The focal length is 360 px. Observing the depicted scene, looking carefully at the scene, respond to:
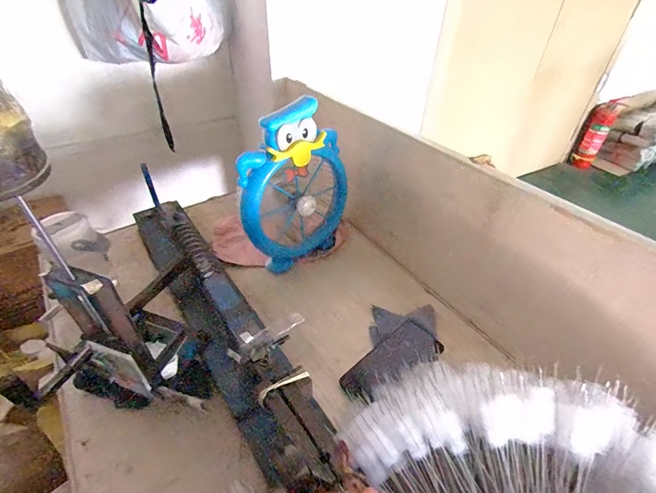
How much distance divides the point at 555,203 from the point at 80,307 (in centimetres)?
56.9

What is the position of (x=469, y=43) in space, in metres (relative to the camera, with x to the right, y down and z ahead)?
(0.650, -0.929, 1.655)

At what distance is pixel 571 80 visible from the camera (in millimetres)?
2124

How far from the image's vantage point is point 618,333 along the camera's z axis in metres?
0.45

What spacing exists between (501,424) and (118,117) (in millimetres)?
1217

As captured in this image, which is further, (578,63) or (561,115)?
(561,115)

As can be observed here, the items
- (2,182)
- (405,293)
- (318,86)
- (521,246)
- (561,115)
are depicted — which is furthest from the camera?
(561,115)

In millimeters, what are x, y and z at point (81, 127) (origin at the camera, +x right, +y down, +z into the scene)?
(-705, -341, 1032)

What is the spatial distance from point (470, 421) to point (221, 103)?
3.935ft

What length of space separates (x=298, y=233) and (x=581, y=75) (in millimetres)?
2277

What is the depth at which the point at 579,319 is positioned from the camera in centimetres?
48.4

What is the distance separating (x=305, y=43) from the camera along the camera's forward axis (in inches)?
37.62

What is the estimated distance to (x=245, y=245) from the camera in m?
0.87

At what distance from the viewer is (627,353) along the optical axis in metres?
0.44

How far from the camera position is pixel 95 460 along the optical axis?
0.48m

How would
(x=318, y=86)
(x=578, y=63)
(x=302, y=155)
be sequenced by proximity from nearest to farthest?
(x=302, y=155), (x=318, y=86), (x=578, y=63)

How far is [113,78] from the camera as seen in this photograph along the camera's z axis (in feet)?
3.20

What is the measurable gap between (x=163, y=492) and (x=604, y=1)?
101.36 inches

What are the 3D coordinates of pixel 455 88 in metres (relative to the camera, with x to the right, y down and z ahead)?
(0.648, -0.806, 1.841)

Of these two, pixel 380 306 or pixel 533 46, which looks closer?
pixel 380 306

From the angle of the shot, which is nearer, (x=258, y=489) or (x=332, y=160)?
(x=258, y=489)

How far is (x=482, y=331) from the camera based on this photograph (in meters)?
0.62

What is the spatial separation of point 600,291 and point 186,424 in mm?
577
